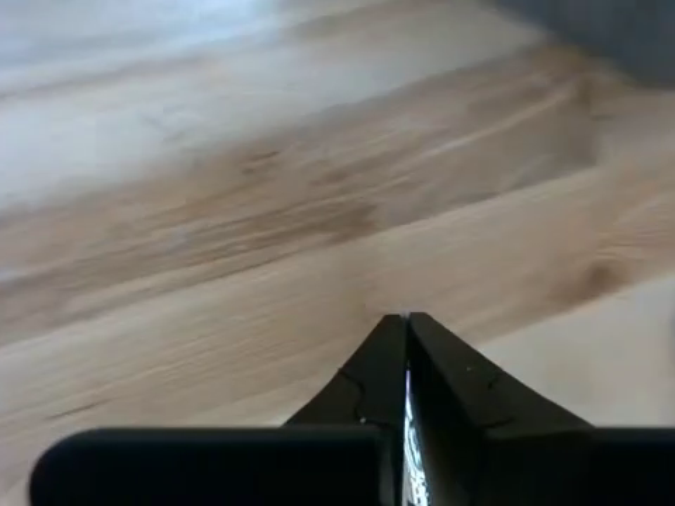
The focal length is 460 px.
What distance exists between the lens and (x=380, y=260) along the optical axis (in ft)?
0.405

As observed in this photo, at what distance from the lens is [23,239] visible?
10.4cm

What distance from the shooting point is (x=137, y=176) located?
106 mm

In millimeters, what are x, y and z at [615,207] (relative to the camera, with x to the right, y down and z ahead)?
(86, -14, 135)

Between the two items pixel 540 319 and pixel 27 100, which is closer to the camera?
pixel 27 100

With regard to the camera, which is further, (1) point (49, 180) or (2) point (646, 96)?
(2) point (646, 96)

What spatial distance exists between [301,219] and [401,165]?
0.029 m

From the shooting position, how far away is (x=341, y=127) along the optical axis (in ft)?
0.367

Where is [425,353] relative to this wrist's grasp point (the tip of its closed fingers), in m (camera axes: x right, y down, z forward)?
(-0.001, -0.002, -0.026)

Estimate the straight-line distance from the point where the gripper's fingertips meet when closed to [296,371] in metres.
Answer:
0.036

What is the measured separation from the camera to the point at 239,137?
0.354 ft

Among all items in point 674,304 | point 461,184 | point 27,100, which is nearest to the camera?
point 27,100

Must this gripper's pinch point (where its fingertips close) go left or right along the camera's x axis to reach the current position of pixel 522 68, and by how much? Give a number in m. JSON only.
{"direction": "right", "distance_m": 0.031}

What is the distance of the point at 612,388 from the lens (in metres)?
0.154

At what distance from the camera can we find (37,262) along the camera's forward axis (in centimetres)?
10.6

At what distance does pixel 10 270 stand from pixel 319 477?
101 mm

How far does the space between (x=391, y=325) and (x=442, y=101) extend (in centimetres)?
5.9

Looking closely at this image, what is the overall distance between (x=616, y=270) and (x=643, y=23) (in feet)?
0.239

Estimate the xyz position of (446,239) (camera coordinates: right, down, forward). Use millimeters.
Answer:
(31, -4, 126)

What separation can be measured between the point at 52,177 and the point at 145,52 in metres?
0.034

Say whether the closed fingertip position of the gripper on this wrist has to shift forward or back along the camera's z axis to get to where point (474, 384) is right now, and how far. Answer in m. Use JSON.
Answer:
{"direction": "back", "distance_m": 0.040}

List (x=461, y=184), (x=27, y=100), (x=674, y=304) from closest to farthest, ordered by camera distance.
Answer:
(x=27, y=100), (x=461, y=184), (x=674, y=304)

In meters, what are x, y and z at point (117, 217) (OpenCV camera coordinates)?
(-0.050, -0.008, 0.107)

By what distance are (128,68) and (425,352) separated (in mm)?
85

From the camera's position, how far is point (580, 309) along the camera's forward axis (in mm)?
142

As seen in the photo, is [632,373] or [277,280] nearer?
[277,280]

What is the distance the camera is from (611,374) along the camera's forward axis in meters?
0.152
